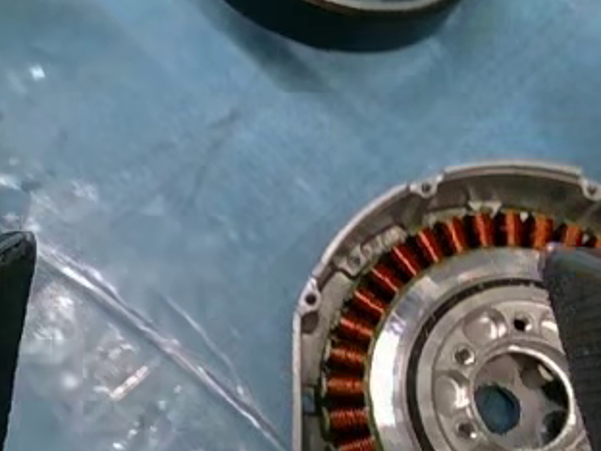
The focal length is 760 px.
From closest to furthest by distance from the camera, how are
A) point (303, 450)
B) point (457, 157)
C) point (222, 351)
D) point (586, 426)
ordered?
1. point (586, 426)
2. point (303, 450)
3. point (222, 351)
4. point (457, 157)

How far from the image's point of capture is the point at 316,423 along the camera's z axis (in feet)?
0.529

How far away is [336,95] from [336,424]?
3.58 inches

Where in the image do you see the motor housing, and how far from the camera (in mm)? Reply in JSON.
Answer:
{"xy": [432, 301], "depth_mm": 164}

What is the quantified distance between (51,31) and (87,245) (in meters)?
0.066

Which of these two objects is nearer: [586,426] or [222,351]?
[586,426]

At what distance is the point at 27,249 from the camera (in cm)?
9.6

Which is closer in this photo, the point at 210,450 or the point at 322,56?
the point at 210,450

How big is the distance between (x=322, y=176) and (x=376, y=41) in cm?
3.7

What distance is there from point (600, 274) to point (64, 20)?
0.549 feet

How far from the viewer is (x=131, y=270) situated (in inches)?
7.36

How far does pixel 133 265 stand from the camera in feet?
0.615

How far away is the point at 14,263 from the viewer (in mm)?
89

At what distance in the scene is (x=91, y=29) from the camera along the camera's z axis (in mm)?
210

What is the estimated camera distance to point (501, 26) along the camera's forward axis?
0.722ft

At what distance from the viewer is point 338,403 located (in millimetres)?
162

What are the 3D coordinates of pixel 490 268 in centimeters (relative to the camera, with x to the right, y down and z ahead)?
(3.9, 0.9, 16.8)

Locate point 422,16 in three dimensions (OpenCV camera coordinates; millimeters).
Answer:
(30, -52, 193)
